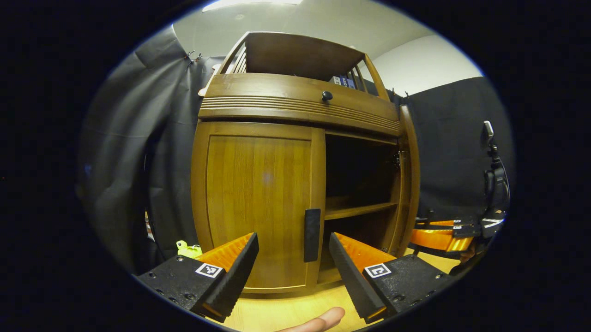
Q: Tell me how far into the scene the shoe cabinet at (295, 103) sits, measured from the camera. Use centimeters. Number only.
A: 28.7
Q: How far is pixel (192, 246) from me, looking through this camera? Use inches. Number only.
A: 20.5
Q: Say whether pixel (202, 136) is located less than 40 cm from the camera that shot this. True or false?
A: true
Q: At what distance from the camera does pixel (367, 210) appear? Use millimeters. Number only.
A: 348
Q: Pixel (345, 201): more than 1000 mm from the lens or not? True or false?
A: false
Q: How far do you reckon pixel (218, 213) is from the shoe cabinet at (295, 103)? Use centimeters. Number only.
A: 29.6
